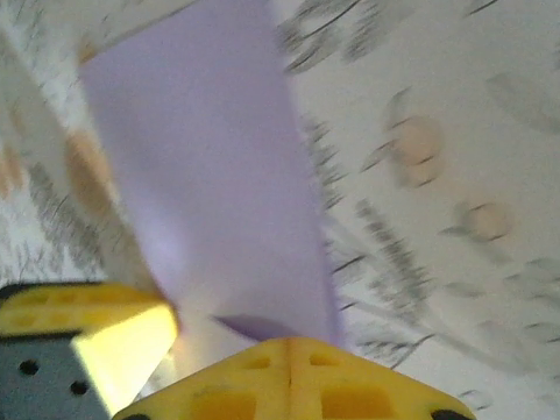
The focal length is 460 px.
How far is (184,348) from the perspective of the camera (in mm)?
190

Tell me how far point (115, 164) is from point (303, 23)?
11.1 cm

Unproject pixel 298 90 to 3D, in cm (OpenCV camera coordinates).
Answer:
(0.4, -2.8, 10.5)

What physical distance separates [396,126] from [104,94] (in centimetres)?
12.2

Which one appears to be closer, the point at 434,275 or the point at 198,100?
the point at 434,275

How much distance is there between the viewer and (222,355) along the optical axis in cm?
16.9

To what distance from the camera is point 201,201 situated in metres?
0.147

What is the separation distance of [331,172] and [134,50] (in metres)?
0.084

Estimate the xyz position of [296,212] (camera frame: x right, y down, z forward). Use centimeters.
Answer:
(0.4, 0.0, 11.8)

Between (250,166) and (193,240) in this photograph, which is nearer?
(250,166)

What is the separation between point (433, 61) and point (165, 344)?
14.5 centimetres

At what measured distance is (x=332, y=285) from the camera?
118 millimetres

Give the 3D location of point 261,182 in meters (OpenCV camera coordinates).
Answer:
(-0.005, -0.008, 0.124)

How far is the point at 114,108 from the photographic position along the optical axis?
16.8cm

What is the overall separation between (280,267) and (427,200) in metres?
0.052

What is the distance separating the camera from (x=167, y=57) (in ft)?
0.444

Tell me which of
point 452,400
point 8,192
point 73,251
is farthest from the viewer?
point 8,192

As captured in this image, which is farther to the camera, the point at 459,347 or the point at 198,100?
the point at 198,100

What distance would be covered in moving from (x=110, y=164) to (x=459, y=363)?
0.481 ft

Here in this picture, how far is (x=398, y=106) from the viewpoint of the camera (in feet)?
0.291

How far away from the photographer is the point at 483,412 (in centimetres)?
9.9

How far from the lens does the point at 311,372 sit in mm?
76

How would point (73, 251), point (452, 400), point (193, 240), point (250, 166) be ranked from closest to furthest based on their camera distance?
1. point (452, 400)
2. point (250, 166)
3. point (193, 240)
4. point (73, 251)
